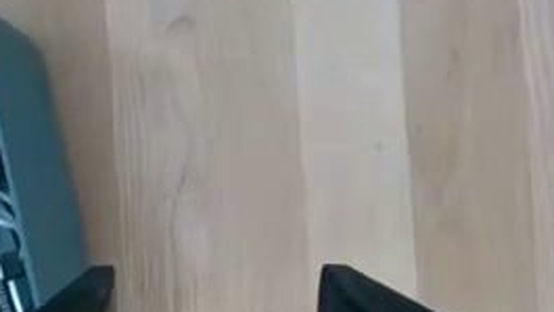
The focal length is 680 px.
- Range to the spot at column 306, row 199? Answer in inches. Tell me briefly.
- Looks like 12.8 inches.
- Estimate depth: the spot at column 479, row 78. Answer in inches. Tell me briefly.
- About 12.2 inches from the camera.
- For this image, is the spot at column 122, row 164 less than 7 inches away from the camera?
- No
- Distance of the spot at column 289, row 271 from the lens? Answer in inches. Tell me briefly.
- Roughly 12.8 inches from the viewpoint.
- If you stretched a string from the spot at column 289, row 271 straight to the spot at column 122, row 164, how long would it be? Answer in inches. Tell me briefly.
- 3.9 inches or so.
- Depth to the spot at column 24, row 70, please. Answer in inches. Answer in a sentence.
- I'd estimate 12.2 inches.
- Range to the spot at column 36, row 61? Answer in inches. Tell me briefly.
- 13.1 inches from the camera.
